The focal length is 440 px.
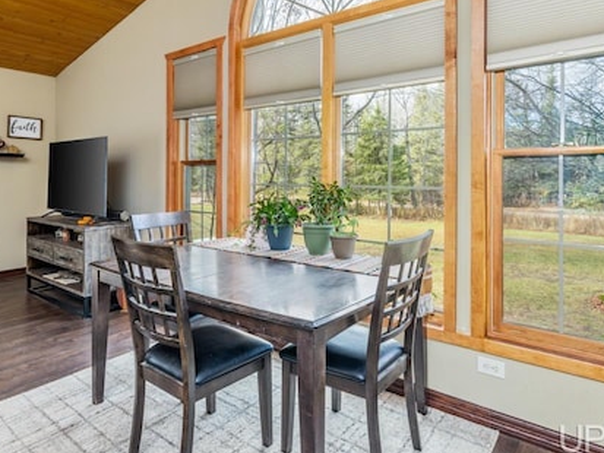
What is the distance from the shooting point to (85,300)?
3907mm

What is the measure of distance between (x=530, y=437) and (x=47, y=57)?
5.57m

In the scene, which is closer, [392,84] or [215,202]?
[392,84]

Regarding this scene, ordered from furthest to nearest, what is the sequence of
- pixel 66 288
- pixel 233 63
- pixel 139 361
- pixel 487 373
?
1. pixel 66 288
2. pixel 233 63
3. pixel 487 373
4. pixel 139 361

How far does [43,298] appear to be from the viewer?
437 centimetres

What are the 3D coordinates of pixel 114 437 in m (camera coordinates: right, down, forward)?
(-0.88, 0.99, 2.11)

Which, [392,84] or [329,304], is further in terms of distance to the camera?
[392,84]

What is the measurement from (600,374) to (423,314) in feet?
2.54

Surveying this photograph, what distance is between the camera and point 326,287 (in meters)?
1.85

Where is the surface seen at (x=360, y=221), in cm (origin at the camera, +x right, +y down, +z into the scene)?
(37, -4, 286)

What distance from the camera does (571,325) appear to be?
2.17 m

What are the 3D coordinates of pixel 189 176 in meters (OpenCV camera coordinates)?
(-1.04, -0.47, 4.05)

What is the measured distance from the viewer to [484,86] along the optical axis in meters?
2.21

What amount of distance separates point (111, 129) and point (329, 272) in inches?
141

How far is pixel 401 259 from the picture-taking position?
5.42 ft

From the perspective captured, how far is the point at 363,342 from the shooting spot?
1.96 metres

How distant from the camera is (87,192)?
4169 millimetres

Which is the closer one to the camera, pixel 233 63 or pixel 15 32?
pixel 233 63

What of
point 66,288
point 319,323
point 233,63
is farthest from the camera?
point 66,288

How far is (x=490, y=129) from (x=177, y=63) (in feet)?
9.36

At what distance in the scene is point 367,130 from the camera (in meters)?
2.80

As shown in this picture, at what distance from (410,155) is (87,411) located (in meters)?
2.26

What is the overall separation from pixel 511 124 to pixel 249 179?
194cm
